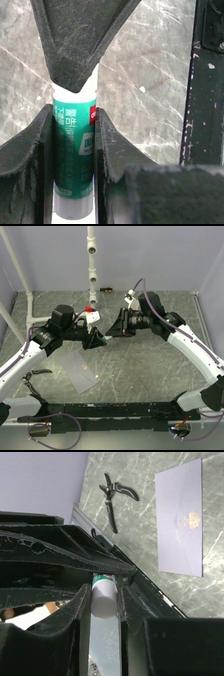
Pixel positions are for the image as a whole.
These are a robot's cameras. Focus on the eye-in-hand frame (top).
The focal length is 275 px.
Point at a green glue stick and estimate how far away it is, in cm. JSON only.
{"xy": [74, 148], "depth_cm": 8.9}
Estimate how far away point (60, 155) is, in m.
0.083
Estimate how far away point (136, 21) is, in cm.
47.1
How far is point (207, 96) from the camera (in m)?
0.443
